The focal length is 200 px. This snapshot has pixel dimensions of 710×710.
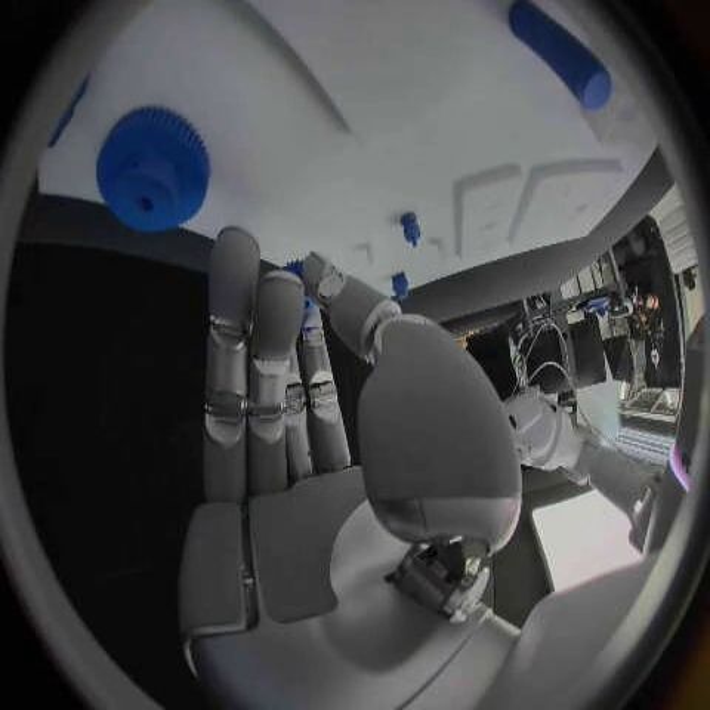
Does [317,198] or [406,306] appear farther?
[406,306]

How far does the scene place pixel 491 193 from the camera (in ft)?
0.349

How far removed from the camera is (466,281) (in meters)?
0.316

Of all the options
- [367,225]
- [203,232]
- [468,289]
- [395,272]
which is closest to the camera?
[203,232]

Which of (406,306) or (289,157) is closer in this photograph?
(289,157)

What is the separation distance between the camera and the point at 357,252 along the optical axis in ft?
0.592

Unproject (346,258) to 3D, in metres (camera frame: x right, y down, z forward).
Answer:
(-0.002, -0.076, 0.188)

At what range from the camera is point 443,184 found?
0.110 m

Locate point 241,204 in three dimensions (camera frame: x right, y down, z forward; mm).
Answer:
(-66, -74, 100)

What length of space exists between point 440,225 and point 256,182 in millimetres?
150

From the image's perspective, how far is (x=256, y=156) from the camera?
75 mm

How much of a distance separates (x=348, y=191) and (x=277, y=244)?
0.223ft

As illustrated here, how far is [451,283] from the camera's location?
1.035 ft

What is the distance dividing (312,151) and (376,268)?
146 millimetres

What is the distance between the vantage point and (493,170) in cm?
9.2

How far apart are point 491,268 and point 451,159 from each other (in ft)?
0.826

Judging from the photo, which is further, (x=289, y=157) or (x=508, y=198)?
(x=508, y=198)

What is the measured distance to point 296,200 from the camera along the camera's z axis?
110mm

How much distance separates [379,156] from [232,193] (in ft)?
0.280

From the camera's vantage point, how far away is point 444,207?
0.133 m

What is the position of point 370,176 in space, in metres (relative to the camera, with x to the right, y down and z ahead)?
(0.013, -0.087, 0.103)

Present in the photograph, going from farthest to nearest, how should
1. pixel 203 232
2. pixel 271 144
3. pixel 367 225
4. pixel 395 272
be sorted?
pixel 395 272 > pixel 367 225 > pixel 203 232 > pixel 271 144

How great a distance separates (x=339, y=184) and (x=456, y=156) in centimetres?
7.4
